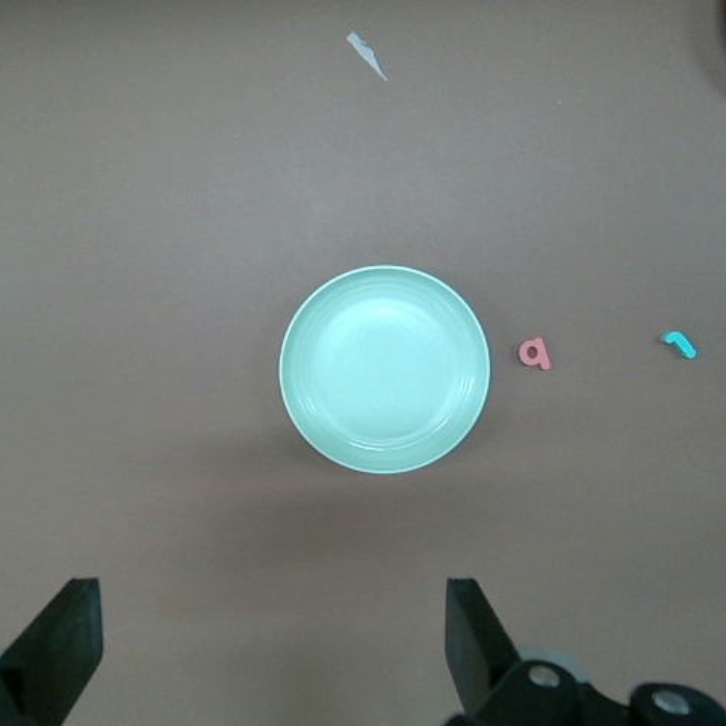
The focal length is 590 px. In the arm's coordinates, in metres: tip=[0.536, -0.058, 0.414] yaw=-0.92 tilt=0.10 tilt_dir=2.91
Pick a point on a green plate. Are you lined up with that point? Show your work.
Green plate: at (386, 366)
Going straight down, the gripper lands at: (333, 370)
Error right in the picture ≈ 0.051 m
Error up in the picture ≈ 0.003 m
Picture right, in the arm's axes = (cos(yaw), sin(yaw)) = (cos(-0.92), sin(-0.92)) = (0.606, -0.796)
Picture up, in the arm's axes = (-sin(yaw), cos(yaw)) = (0.796, 0.606)
Move = error right × picture right + error up × picture up = 0.051 × (0.606, -0.796) + 0.003 × (0.796, 0.606) = (0.033, -0.039) m
New position = tip + move = (0.536, -0.058) + (0.033, -0.039) = (0.569, -0.097) m
Length of the move = √(0.033² + (-0.039)²) = 0.051 m
Lined up (within 0.02 m)? 0.051 ≥ 0.02, so no
